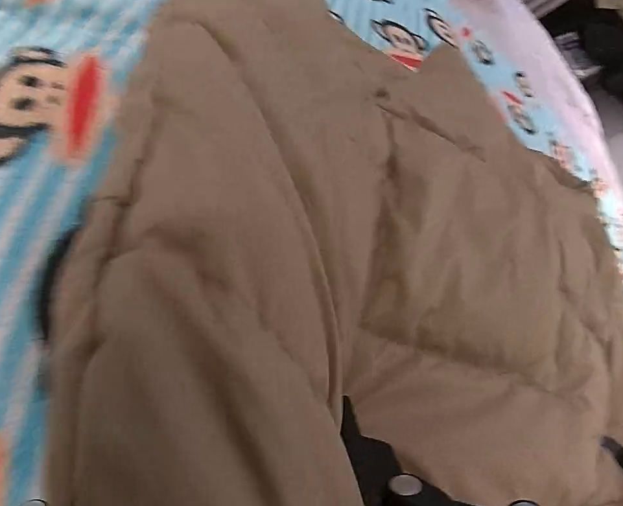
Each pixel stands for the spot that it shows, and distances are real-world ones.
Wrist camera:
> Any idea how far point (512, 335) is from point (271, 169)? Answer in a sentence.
It's about 12.4 cm.
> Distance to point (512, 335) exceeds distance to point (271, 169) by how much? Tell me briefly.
4.4 cm, approximately.
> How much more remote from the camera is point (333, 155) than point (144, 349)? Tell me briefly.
Roughly 6.9 cm farther from the camera.
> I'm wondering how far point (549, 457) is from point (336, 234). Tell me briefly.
About 15.0 cm.
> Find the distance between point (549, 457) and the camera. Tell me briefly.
15.0 cm from the camera.
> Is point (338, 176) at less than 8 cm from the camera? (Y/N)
N.
